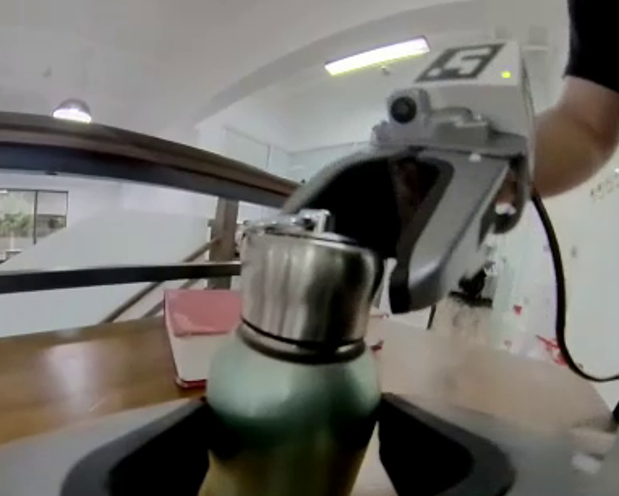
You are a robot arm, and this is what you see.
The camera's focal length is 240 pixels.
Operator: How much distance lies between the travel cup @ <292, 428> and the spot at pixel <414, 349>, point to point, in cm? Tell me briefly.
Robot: Close to 31.3 centimetres.
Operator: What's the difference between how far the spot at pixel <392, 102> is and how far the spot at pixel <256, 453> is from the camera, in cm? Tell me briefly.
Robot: I'd say 6.9 centimetres.
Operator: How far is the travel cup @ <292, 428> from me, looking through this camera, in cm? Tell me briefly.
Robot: Estimated at 7.1 centimetres.
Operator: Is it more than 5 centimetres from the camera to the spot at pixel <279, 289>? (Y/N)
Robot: Y.
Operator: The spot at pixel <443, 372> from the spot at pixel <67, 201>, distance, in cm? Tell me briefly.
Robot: Somewhere around 628.6 centimetres.
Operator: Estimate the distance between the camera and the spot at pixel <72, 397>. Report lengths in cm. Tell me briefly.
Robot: Roughly 11.5 centimetres from the viewpoint.
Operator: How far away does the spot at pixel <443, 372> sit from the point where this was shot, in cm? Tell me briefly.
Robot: That's 25.9 centimetres.
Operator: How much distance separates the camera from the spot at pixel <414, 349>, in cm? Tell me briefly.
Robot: 32.6 centimetres or so.
